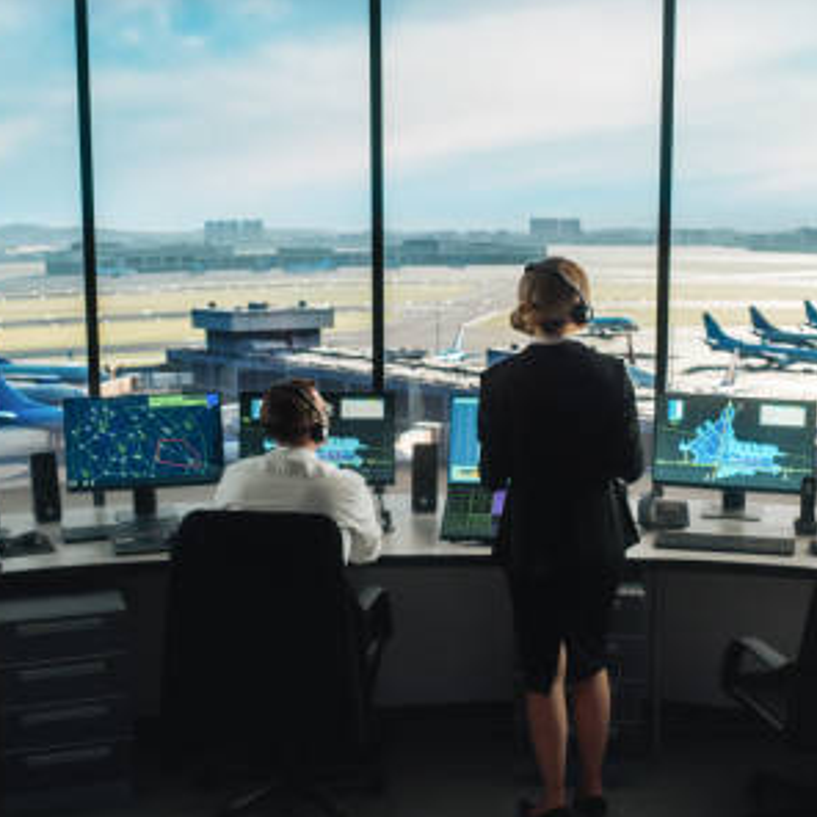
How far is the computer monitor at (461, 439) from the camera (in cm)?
366.8
